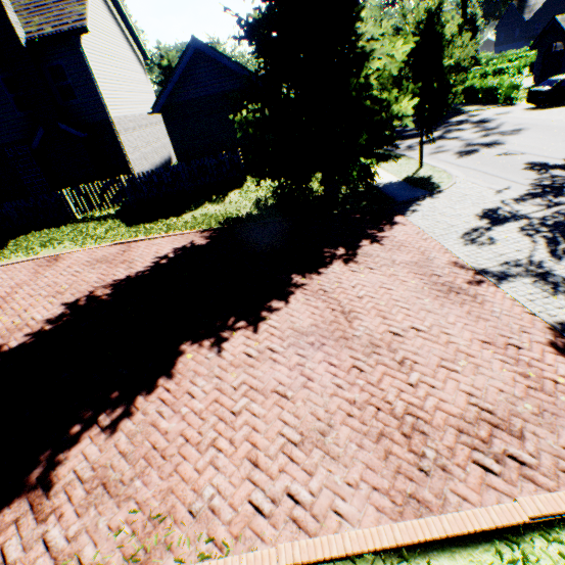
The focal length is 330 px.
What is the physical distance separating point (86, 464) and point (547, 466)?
5.56 m

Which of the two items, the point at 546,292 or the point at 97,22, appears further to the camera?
the point at 97,22

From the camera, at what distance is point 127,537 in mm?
3417

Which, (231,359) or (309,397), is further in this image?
(231,359)

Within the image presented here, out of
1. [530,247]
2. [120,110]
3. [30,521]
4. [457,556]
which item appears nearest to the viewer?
[457,556]

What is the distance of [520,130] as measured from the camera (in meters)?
18.1

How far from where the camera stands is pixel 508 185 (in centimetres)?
1156

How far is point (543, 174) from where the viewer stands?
1182 centimetres

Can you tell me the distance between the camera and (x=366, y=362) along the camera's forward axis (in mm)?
5361

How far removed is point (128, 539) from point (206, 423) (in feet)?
4.85

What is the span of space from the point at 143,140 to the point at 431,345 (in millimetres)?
20141

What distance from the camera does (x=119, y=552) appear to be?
3.31m

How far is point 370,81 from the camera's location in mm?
10114

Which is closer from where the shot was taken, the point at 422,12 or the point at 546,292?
the point at 546,292

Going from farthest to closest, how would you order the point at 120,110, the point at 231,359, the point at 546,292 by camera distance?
the point at 120,110 > the point at 546,292 > the point at 231,359

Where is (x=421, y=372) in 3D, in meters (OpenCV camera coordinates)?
(2.16, 1.40, 5.07)

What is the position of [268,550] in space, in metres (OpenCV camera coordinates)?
(-0.14, 2.62, 3.18)

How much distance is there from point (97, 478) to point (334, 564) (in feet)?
9.61

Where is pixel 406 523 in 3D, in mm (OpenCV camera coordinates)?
(1246, 2430, 3275)

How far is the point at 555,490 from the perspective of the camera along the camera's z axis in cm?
347

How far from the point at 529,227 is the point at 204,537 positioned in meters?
9.92

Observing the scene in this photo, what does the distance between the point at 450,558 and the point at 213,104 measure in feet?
58.7

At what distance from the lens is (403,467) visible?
3.82 m
